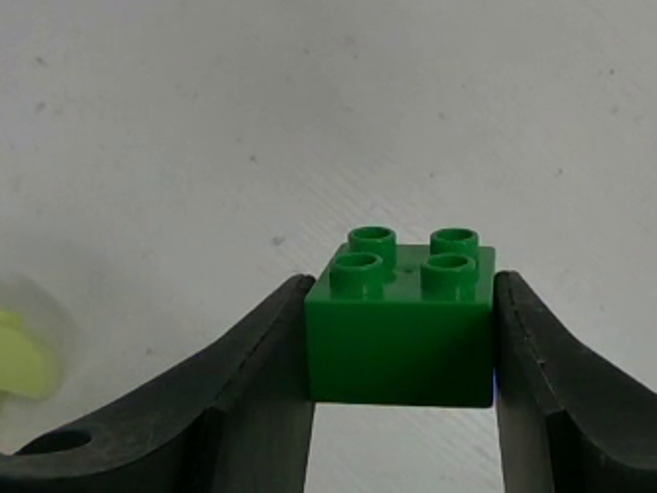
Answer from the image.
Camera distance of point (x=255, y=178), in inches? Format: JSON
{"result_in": 12.7}

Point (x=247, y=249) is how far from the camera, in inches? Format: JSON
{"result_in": 12.5}

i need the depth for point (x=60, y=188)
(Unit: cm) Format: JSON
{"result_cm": 31.0}

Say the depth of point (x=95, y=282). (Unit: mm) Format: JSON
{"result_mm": 307}

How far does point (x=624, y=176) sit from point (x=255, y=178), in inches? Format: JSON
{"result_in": 6.6}

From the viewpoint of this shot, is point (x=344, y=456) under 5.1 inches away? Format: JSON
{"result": false}

